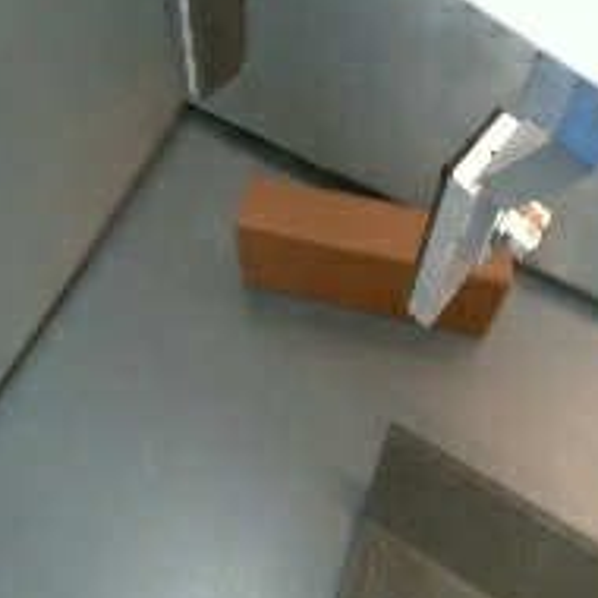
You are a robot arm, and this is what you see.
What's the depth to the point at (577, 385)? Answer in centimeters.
~28.7 centimeters

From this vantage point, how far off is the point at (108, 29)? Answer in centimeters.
~31.9 centimeters

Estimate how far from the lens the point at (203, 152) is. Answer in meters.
~0.353 meters

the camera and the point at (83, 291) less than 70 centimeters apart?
yes

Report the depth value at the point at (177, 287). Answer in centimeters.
~31.0 centimeters

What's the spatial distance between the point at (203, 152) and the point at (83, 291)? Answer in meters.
~0.111 meters

